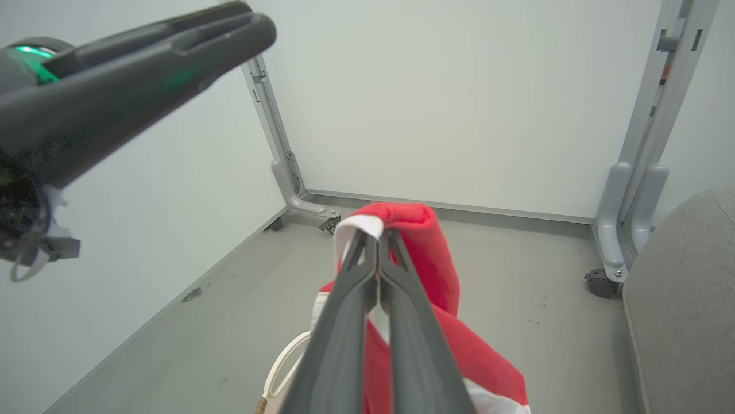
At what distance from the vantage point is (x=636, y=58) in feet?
1.66

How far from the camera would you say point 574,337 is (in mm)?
530

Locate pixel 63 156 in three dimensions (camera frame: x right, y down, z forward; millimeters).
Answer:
(-93, -16, 82)

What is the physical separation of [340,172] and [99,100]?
0.89 metres

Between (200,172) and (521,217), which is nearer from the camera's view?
(200,172)

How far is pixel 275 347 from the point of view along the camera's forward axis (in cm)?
63.0

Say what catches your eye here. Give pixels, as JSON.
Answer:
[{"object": "clothing", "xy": [422, 246]}, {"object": "white basket handle", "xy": [275, 370]}]

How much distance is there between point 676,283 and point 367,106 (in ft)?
2.32

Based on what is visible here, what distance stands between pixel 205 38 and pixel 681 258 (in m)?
0.52

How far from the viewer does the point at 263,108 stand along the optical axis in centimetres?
84.1

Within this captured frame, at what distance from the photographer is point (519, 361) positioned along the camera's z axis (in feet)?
1.68

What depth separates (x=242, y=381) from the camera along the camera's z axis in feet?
1.89

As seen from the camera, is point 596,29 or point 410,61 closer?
point 596,29

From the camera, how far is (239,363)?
611mm

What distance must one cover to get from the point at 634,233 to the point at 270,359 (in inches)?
33.79

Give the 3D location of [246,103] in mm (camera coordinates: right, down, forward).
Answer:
(-338, -291, 786)

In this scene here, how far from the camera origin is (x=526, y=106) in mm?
630

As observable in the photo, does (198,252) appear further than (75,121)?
Yes
